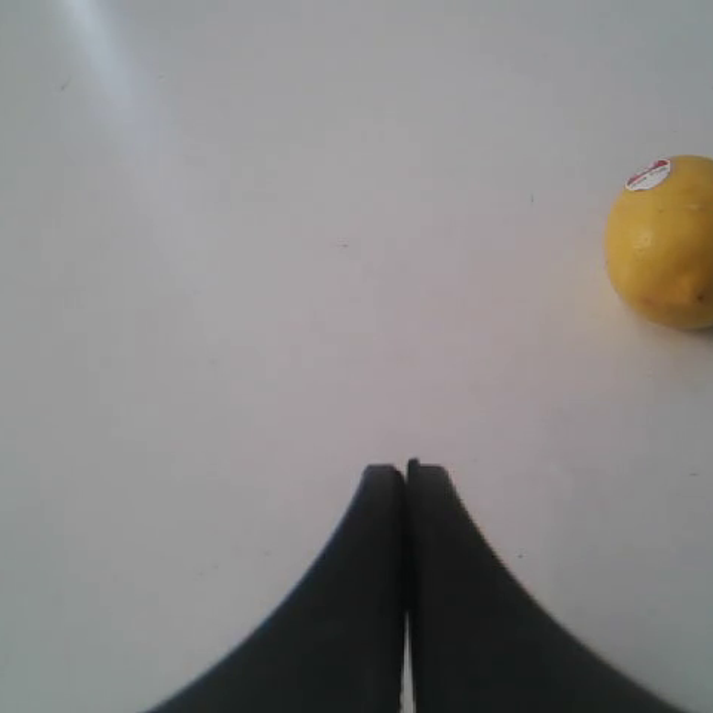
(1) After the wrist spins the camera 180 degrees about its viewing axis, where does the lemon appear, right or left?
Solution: left
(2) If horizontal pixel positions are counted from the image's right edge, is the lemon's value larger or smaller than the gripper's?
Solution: smaller
